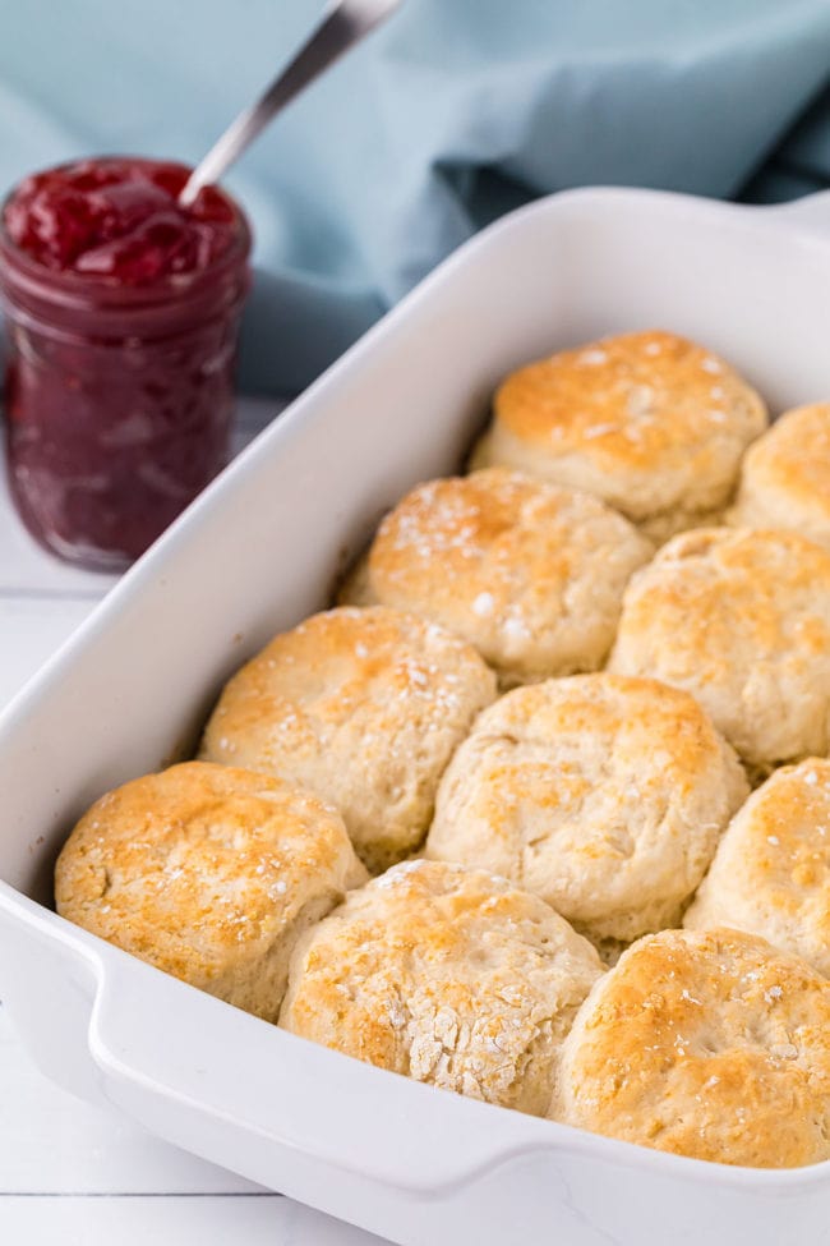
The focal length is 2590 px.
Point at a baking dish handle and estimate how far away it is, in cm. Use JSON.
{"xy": [285, 1092], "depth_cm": 53.2}
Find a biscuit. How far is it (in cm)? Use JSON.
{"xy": [443, 983], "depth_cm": 58.4}
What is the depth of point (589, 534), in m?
0.741
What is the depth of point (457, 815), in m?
0.651
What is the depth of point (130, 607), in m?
0.650
